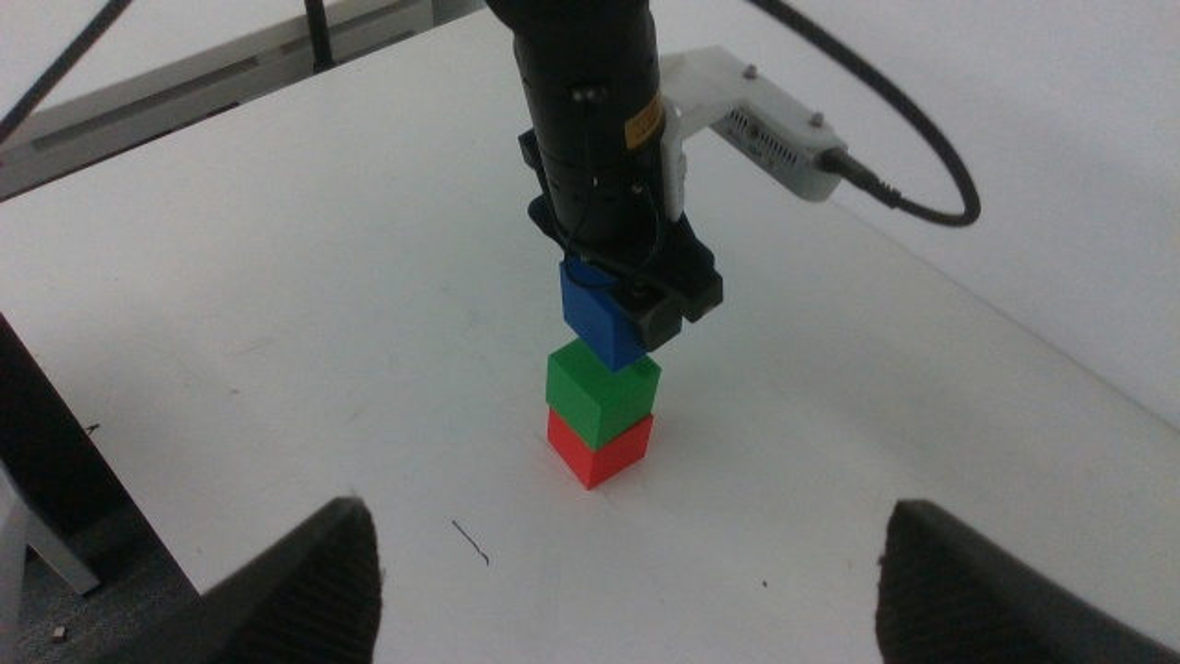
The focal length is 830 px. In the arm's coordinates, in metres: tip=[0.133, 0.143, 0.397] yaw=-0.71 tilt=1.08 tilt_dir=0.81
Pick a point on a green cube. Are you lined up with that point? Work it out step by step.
Green cube: at (600, 399)
Where the gripper would land if lowered vertically: below the picture
Gap right in the picture: about 0.024 m
Gap up in the picture: about 0.239 m
Picture right, in the arm's axes = (cos(yaw), sin(yaw)) = (cos(-0.71), sin(-0.71)) = (0.758, -0.652)
Picture up, in the arm's axes = (-sin(yaw), cos(yaw)) = (0.652, 0.758)
Move = gap right * picture right + gap up * picture up = 0.024 * (0.758, -0.652) + 0.239 * (0.652, 0.758) = (0.174, 0.166) m
New position = tip + move = (0.133, 0.143) + (0.174, 0.166) = (0.307, 0.309) m
Distance to move = sqrt(0.174^2 + 0.166^2) = 0.240 m
Lined up (within 0.02 m)? 0.240 >= 0.02, so no
